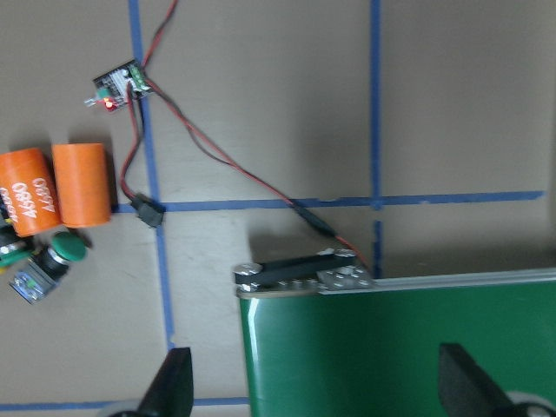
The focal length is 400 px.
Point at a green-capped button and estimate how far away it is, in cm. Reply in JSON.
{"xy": [66, 243], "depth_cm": 42.3}
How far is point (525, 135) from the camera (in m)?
0.427
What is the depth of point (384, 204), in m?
0.439
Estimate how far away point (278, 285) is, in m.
0.389
